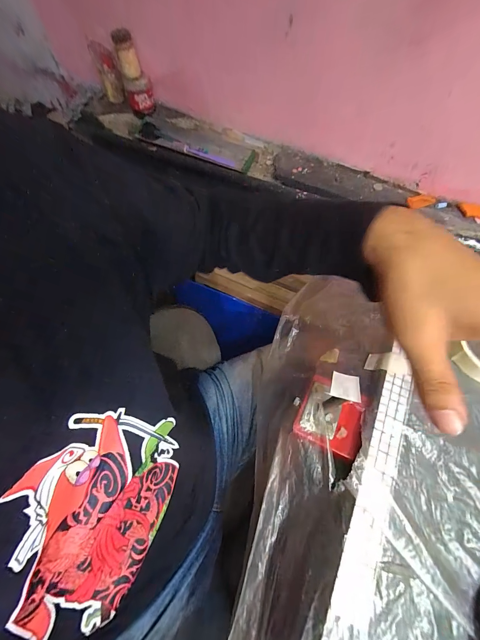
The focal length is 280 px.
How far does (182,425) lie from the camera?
1.548 ft

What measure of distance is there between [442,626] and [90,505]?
321 mm

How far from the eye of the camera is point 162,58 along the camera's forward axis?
33.93 inches

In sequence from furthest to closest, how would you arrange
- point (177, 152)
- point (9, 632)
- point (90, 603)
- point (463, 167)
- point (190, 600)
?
point (177, 152)
point (463, 167)
point (190, 600)
point (90, 603)
point (9, 632)

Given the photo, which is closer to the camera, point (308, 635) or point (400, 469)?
point (308, 635)

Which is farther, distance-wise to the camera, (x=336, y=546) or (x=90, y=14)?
(x=90, y=14)

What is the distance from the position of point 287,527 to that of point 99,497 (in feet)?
0.638

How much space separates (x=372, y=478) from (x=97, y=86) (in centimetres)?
122.7

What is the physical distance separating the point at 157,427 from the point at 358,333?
302 mm

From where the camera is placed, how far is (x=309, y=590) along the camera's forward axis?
25.0cm

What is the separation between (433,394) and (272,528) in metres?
0.242

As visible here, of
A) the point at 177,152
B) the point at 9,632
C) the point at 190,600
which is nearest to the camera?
the point at 9,632

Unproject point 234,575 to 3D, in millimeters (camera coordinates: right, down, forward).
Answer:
(-8, 371, 407)

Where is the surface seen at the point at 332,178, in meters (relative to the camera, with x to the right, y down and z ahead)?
(0.242, -0.368, 0.730)

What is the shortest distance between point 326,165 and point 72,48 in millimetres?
838

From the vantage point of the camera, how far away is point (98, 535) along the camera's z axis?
0.277 metres

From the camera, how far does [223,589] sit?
15.72 inches

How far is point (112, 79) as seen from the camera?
828mm

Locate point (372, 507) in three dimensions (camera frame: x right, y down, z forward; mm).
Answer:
(129, 181, 271)

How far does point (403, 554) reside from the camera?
252 mm

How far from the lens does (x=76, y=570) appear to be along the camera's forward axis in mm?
270

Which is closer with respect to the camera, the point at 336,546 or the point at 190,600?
the point at 336,546

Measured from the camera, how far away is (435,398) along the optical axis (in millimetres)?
169
